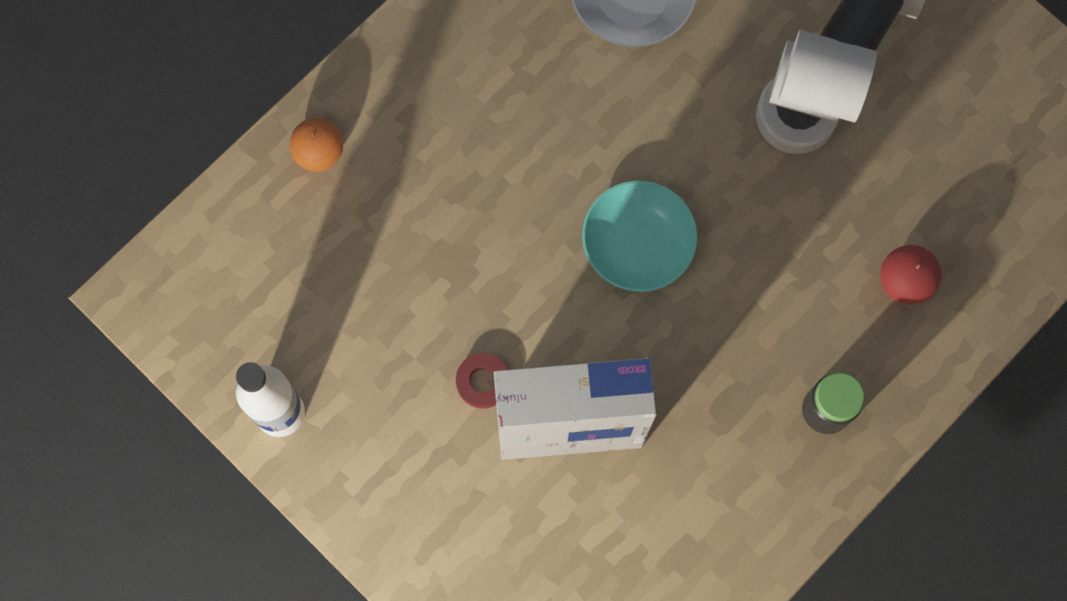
Say which is nearer to the lens: the bowl seen at (639,236) or the box seen at (574,408).
Answer:
box
Find the depth of the spot at pixel (858,472). Measure in metres. Just the number.
Answer:
2.04
Would the spot at pixel (239,544) be farther from the viewpoint than the spot at pixel (488,460)? Return a boolean.
Answer:
true
What depth does the camera see the jar seen at (833,403) at? Measure in metres. Just the number.
Answer:
1.96
Depth to the spot at pixel (444,34), please. Measure in metres. Just the number.
Answer:
2.16
Estimate how far from the lens the spot at pixel (711,498) is. Measure in metres. Just the number.
Answer:
2.03
distance from camera to the spot at pixel (901,21)? Measure in metres. Just the number.
Answer:
2.17
What's the camera's distance to the spot at pixel (767,122)? Measure in metres. Just the number.
Answer:
2.10
